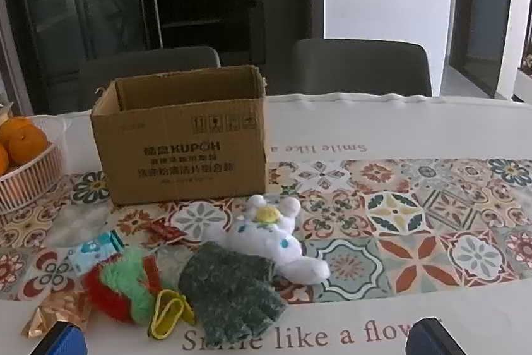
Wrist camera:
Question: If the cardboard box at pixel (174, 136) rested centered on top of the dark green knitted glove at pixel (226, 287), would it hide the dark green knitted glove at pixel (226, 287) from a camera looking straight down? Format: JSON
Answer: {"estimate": "yes"}

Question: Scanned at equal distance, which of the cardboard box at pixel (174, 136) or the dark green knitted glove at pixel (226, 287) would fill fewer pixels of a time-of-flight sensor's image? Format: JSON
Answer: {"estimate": "the dark green knitted glove"}

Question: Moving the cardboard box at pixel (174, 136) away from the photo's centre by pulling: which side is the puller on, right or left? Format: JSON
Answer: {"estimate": "left"}

